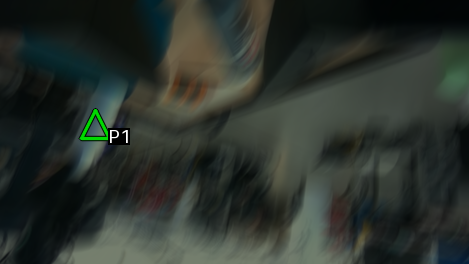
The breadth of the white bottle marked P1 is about 0.049 meters.
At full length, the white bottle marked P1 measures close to 0.164 meters.
